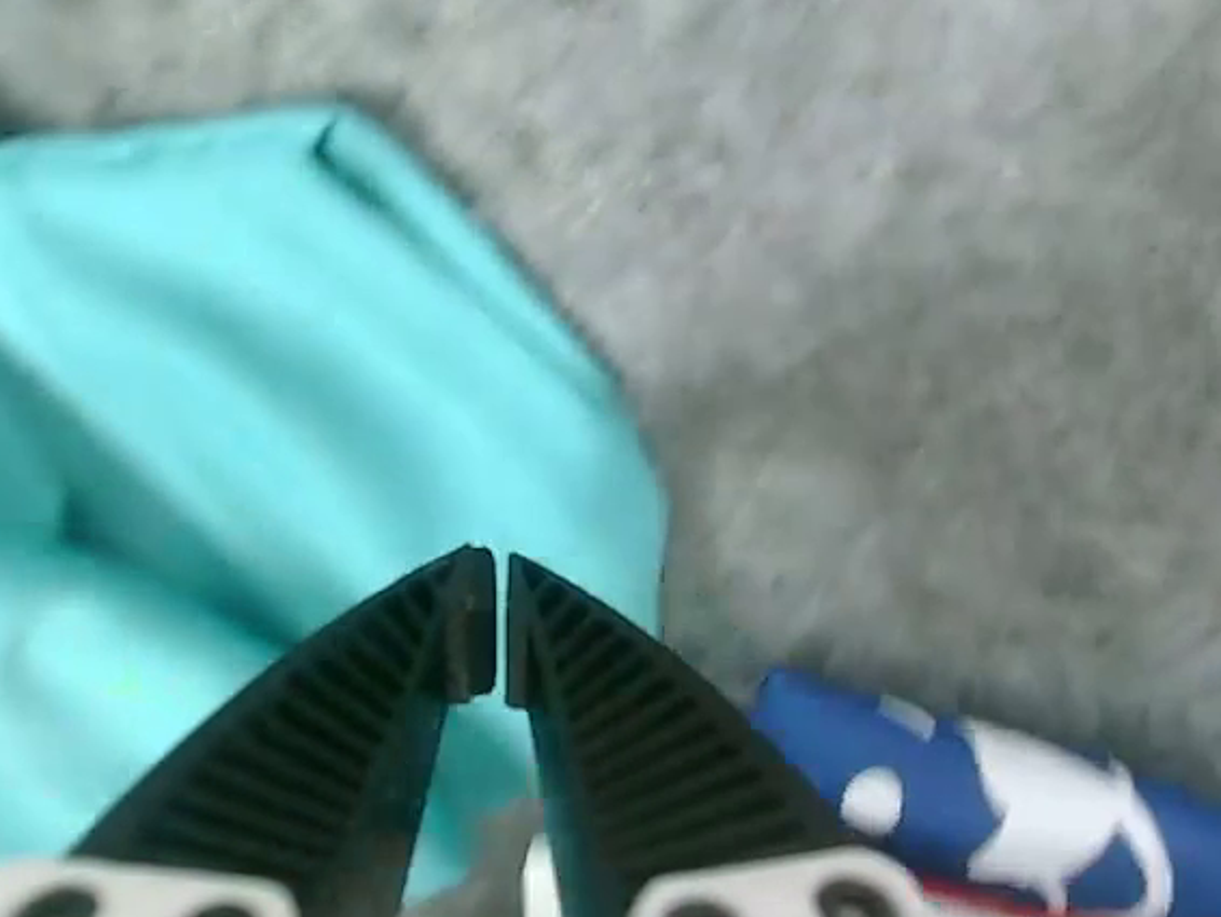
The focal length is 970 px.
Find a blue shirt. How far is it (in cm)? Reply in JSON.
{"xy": [976, 786], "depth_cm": 16.0}
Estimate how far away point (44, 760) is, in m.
0.17
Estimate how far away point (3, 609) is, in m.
0.16
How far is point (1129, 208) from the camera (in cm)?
13.5
